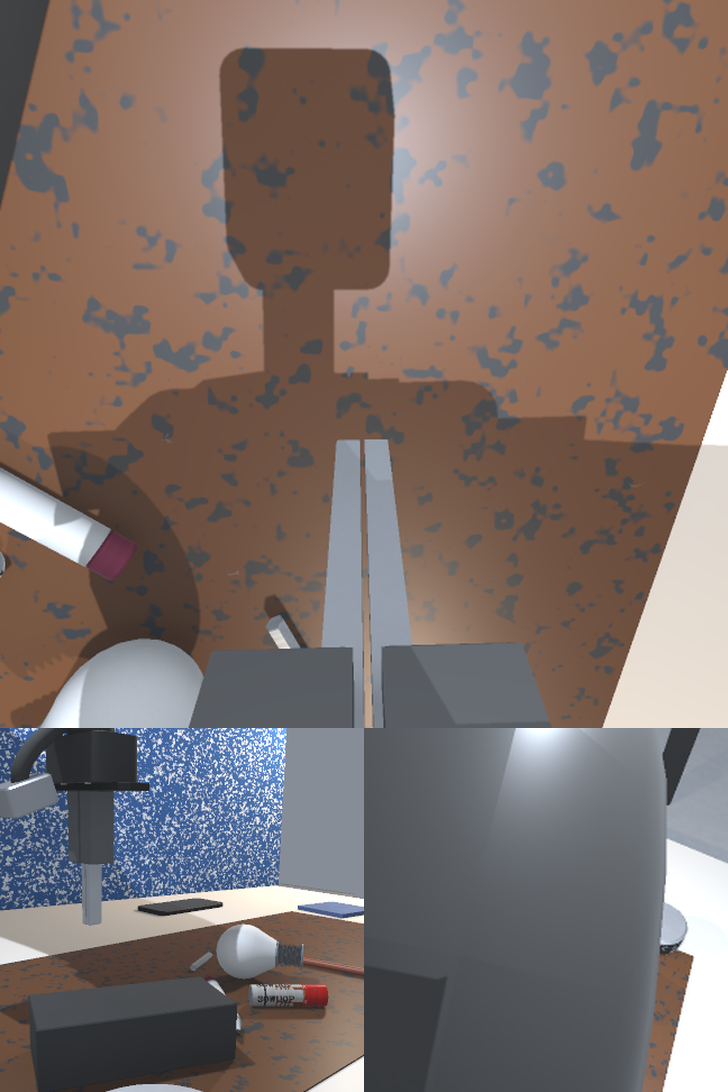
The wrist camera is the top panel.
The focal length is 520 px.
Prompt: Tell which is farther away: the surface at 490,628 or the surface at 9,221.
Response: the surface at 490,628

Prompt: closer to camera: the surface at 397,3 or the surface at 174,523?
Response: the surface at 397,3

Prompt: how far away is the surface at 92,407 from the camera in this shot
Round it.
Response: 7 inches

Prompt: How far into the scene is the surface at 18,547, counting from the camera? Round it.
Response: 8 inches

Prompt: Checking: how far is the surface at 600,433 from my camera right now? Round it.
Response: 7 inches

